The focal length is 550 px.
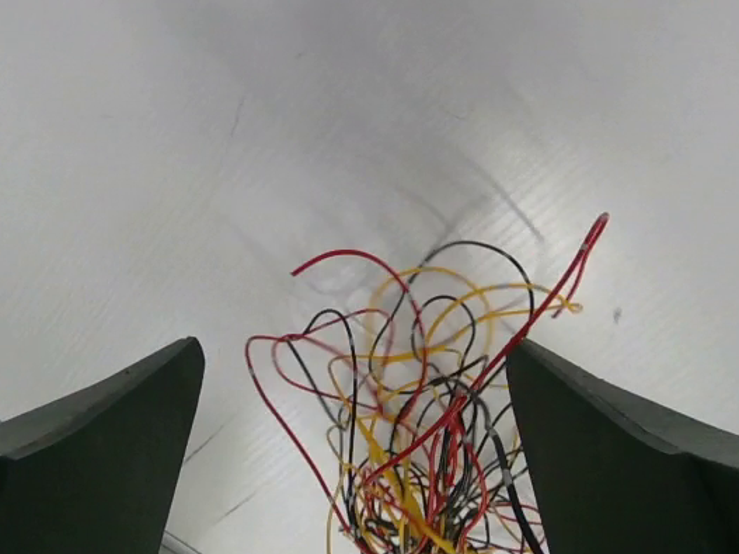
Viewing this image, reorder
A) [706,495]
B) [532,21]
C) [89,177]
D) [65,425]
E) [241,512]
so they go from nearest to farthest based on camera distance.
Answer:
1. [706,495]
2. [65,425]
3. [532,21]
4. [89,177]
5. [241,512]

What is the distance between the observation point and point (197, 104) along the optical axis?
22.2cm

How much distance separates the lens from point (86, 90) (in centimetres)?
22.2

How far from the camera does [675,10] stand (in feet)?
0.659

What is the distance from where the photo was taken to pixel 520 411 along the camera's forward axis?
5.35 inches

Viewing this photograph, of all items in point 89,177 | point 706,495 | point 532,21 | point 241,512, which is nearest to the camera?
point 706,495

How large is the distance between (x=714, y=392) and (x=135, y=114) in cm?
29.1

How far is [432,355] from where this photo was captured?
26.3 cm

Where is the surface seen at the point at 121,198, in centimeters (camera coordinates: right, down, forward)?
(-10.9, -3.4, 23.9)

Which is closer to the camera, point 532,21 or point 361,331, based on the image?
point 532,21

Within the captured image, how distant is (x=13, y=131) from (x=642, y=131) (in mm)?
260

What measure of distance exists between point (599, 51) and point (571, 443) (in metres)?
0.162

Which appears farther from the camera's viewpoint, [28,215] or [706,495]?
[28,215]

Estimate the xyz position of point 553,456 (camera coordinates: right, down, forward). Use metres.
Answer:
(0.038, 0.037, 0.113)

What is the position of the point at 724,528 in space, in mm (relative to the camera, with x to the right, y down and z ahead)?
(39, 28, 60)

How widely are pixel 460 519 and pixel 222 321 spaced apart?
0.162 m

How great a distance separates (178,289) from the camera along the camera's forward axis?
0.256 metres

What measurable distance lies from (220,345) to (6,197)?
0.117 metres

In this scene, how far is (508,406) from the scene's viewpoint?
0.891ft

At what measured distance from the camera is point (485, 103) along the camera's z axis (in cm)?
21.6

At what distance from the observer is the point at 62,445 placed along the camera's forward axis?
7.8 centimetres

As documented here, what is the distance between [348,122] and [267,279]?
80 millimetres

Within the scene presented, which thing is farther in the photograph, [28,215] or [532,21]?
[28,215]
